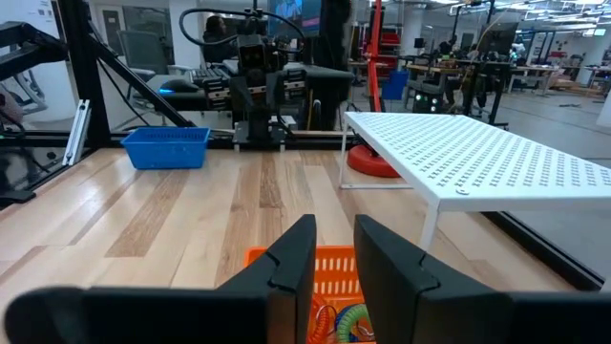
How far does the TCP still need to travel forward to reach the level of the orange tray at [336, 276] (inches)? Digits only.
6.2

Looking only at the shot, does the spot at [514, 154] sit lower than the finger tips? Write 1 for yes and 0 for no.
0

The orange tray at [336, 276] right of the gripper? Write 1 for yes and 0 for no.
1

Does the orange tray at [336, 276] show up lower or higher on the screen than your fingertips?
lower

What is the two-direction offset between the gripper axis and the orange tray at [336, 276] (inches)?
right 0.8, then down 5.8

